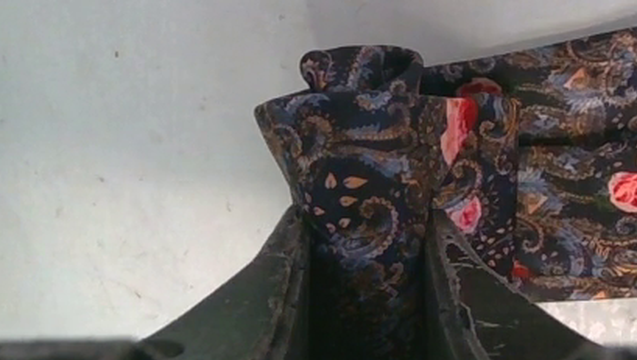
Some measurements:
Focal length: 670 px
distance from camera to the surface at <595, 229>?

15.9 cm

Is the surface at <263, 303> farther from the camera than the surface at <606, 50>?

no

Depth estimate for the surface at <612, 119>, please.

15.6 cm

Distance between the surface at <263, 303> and the surface at <612, 119> please

10.6 cm

How far from the camera would you say the surface at <332, 27> is?

17.3 cm

Give me the direct distance from the surface at <288, 127> to the surface at <584, 175>.

8.0 cm

